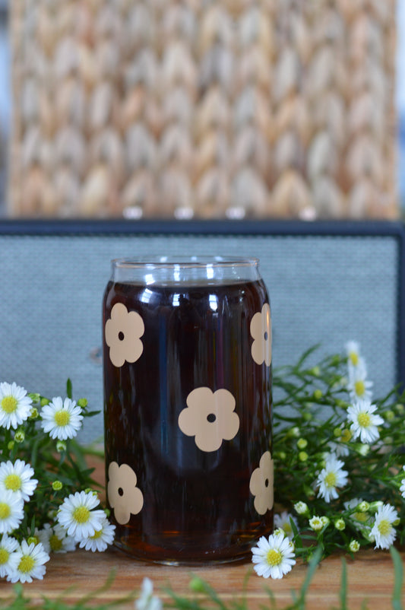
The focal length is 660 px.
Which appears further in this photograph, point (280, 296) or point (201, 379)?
point (280, 296)

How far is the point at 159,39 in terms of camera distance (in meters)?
0.69

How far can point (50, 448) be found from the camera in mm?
473

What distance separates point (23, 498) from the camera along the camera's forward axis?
35cm

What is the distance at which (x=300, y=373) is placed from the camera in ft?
1.63

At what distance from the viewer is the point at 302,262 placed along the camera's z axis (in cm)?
57

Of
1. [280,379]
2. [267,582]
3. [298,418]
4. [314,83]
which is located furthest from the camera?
[314,83]

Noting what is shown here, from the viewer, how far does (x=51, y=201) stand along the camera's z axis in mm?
694

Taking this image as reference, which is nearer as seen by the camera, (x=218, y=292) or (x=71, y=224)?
(x=218, y=292)

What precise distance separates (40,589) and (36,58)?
55 centimetres

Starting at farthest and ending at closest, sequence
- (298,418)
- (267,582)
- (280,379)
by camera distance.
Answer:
(280,379)
(298,418)
(267,582)

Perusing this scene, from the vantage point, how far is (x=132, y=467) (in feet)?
1.20

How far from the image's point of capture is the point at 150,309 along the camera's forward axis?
13.9 inches

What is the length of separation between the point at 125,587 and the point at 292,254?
1.05 ft

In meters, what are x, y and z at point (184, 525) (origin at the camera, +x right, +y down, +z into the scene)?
(-0.01, 0.12, 0.35)

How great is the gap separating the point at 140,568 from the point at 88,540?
34mm

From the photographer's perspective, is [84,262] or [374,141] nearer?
[84,262]

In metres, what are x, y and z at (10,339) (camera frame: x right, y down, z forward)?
(-0.17, 0.03, 0.58)

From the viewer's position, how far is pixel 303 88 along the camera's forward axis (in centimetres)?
69

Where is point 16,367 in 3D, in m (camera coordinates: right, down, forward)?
(-0.16, 0.05, 0.58)

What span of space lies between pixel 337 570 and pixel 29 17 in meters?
0.62

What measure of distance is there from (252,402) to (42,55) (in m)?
0.50

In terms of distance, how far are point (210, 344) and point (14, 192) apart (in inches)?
17.5
